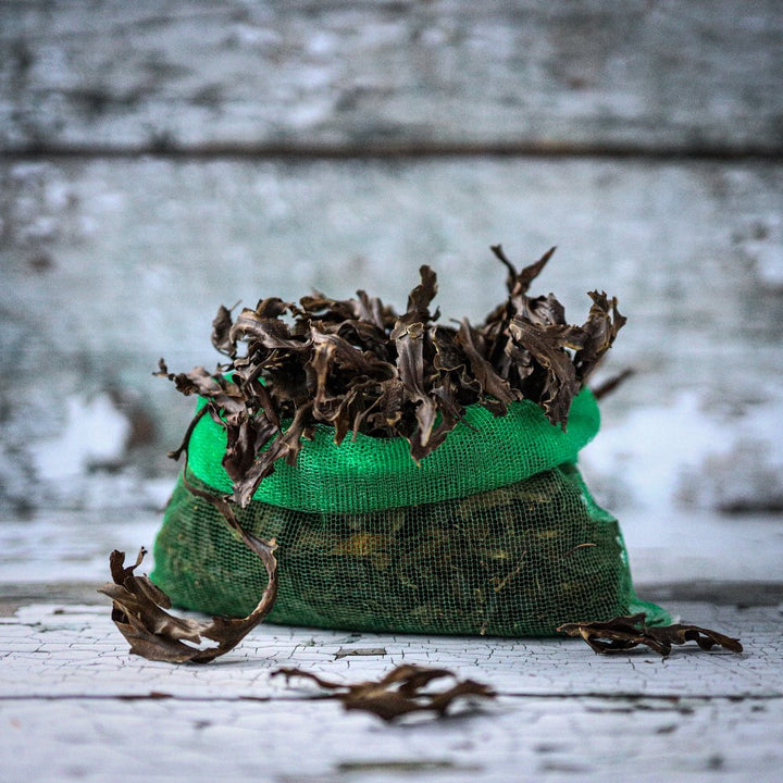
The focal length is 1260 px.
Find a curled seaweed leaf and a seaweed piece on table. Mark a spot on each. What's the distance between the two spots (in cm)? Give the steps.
Curled seaweed leaf: pixel (174, 630), depth ≈ 33.3 cm
Seaweed piece on table: pixel (398, 691), depth ≈ 29.5 cm
Gap across the image ≈ 5.9 cm
Depth gap = 33.3 - 29.5 = 3.8 cm
Straight-line distance = √(gap across the image² + depth gap²) = √(5.9² + 3.8²) = 7.0 cm
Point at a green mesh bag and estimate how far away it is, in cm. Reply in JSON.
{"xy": [412, 533], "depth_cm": 35.0}
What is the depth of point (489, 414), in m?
0.36
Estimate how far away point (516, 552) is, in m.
0.35
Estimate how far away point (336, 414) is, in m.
0.34
